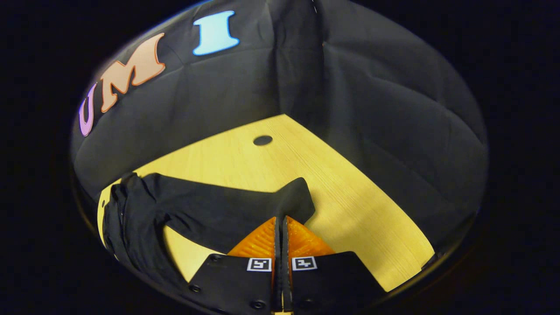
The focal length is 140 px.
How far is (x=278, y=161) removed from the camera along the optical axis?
309mm

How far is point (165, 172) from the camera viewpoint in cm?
34.6

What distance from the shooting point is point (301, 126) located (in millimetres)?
415

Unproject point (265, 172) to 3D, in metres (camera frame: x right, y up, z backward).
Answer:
(-0.021, -0.003, -0.289)

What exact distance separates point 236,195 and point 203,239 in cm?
10.7

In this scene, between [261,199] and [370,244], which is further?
[261,199]

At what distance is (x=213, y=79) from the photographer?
13.35 inches

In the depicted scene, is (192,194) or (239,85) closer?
(192,194)

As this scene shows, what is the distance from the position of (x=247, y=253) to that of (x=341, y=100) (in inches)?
27.68

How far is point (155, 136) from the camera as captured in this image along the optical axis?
374 millimetres

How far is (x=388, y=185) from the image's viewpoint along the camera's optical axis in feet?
1.723

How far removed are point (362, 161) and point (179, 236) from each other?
29.78 inches

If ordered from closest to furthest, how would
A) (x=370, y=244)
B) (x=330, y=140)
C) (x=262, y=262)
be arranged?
(x=262, y=262)
(x=370, y=244)
(x=330, y=140)

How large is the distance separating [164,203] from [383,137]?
2.554 ft

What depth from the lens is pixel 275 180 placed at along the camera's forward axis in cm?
27.1

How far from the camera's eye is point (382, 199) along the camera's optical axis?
0.656 ft

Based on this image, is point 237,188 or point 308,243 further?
point 237,188

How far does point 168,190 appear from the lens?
10.56 inches

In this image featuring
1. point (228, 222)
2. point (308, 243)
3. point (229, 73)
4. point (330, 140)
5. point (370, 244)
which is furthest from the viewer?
point (330, 140)

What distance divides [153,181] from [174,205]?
12.4cm

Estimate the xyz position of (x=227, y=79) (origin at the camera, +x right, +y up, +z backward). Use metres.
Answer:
(-0.159, 0.339, -0.362)

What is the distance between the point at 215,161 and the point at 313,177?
0.238 metres

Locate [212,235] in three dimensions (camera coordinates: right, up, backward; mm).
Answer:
(-101, -115, -189)
